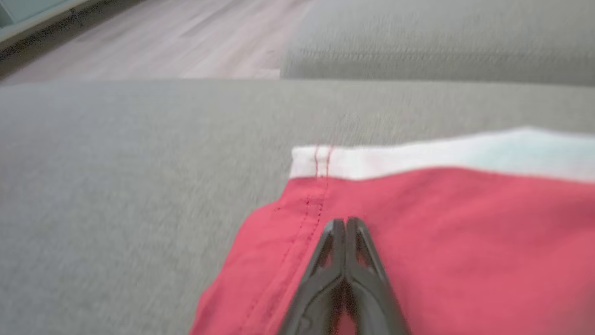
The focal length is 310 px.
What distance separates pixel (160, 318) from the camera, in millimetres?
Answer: 121
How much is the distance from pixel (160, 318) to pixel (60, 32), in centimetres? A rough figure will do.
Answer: 255
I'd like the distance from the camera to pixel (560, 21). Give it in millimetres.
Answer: 329
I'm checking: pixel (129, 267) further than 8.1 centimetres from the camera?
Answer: Yes.
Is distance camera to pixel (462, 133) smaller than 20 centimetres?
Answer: Yes.
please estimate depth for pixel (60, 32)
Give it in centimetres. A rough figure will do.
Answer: 212
